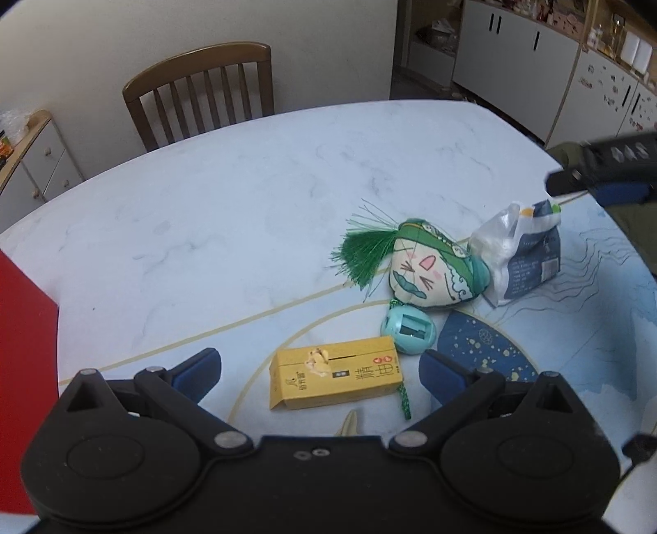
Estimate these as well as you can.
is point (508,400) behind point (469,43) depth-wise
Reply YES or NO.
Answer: NO
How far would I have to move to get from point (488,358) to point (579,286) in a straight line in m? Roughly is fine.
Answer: 0.15 m
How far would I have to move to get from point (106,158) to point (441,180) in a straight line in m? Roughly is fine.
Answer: 1.10 m
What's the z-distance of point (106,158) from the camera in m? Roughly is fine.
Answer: 0.83 m
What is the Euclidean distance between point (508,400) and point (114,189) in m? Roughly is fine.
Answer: 0.44 m
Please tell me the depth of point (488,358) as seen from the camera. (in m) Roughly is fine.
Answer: 0.20 m
